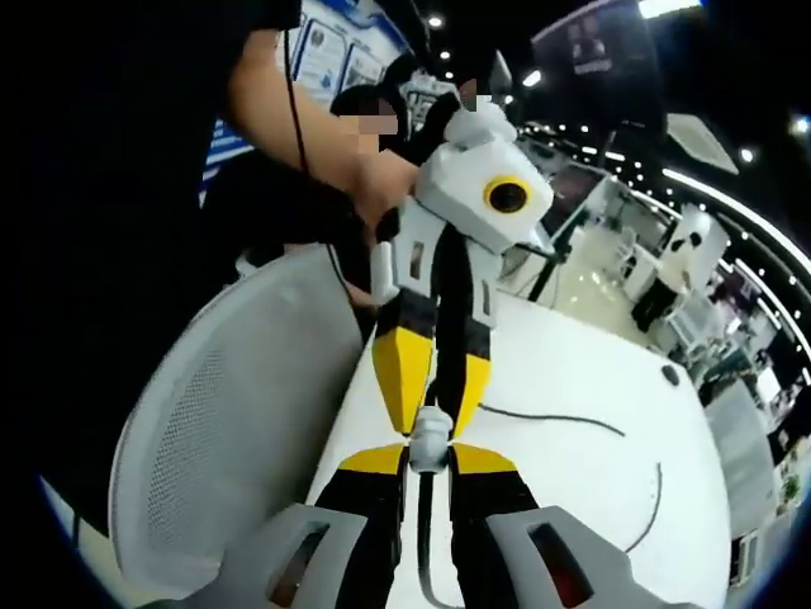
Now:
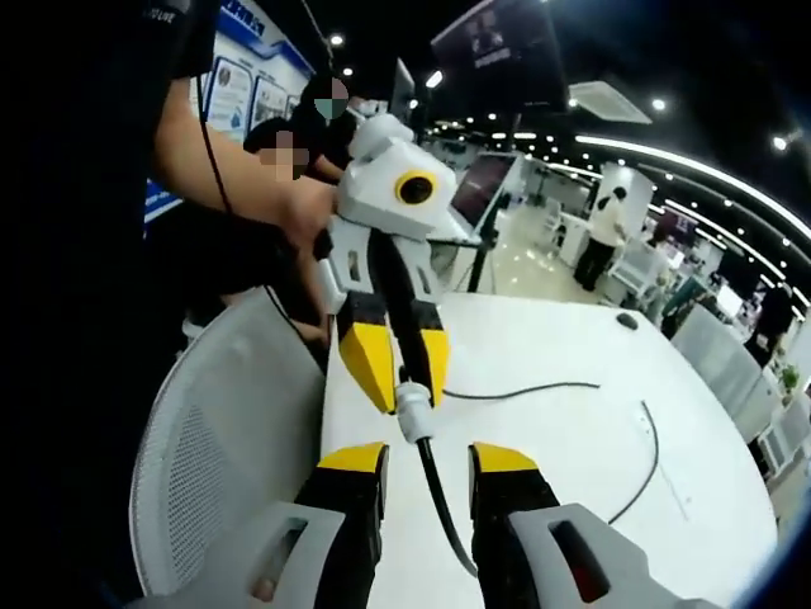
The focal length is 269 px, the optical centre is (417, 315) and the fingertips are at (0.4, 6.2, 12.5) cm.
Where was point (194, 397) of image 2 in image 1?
[225, 336]
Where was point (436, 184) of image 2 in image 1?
[530, 197]
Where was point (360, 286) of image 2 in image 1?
[417, 285]
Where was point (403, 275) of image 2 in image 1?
[466, 286]
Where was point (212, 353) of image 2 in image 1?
[257, 295]
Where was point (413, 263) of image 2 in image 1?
[480, 275]
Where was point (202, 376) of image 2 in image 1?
[240, 315]
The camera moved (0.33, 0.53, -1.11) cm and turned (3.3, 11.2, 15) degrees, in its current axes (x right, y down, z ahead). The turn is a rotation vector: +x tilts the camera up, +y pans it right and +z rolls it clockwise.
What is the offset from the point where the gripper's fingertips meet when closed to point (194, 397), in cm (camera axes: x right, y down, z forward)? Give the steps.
In image 1: (225, 336)
Lens distortion: too large to triangulate
Depth by eye ≈ 18.2 cm
Right of the camera ≈ -21.4 cm
Down from the camera ≈ 7.9 cm
Offset = (right, down, depth) − fingertips = (-21.4, 7.9, 18.2) − (0.4, 6.2, 12.5) = (-21.8, 1.7, 5.7) cm
Is that point where the fingertips would close? no
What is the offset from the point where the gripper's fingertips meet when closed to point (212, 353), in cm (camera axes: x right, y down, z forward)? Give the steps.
In image 1: (257, 295)
Lens distortion: too large to triangulate
Depth by eye ≈ 22.2 cm
Right of the camera ≈ -21.8 cm
Down from the camera ≈ 4.0 cm
Offset = (right, down, depth) − fingertips = (-21.8, 4.0, 22.2) − (0.4, 6.2, 12.5) = (-22.2, -2.2, 9.7) cm
Is that point where the fingertips would close? no
